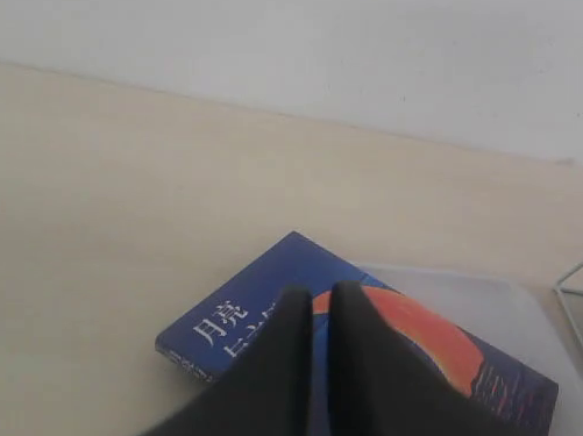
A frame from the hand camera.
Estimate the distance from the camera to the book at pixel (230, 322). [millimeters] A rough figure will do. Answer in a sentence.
The book at pixel (230, 322) appears at a camera distance of 348 mm.

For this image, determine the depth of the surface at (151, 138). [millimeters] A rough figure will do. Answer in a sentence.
The depth of the surface at (151, 138) is 588 mm.

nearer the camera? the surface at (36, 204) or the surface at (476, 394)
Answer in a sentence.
In the comparison between the surface at (36, 204) and the surface at (476, 394), the closer to the camera is the surface at (476, 394).

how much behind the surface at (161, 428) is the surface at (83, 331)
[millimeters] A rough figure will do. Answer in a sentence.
Compared with the surface at (161, 428), the surface at (83, 331) is farther from the lens by 295 mm.

